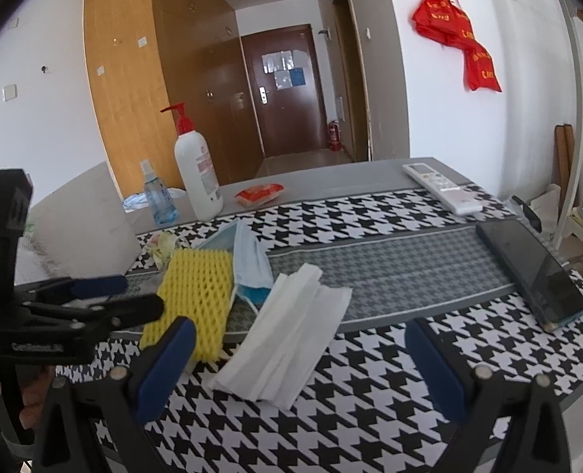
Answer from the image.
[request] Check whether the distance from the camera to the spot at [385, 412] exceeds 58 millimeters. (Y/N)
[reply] Y
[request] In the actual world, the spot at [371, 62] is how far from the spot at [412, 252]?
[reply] 1737 millimeters
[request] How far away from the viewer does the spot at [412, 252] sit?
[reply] 240 millimeters
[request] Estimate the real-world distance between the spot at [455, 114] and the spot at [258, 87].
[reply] 3019 millimeters
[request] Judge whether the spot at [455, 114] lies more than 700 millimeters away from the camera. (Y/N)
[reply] Y
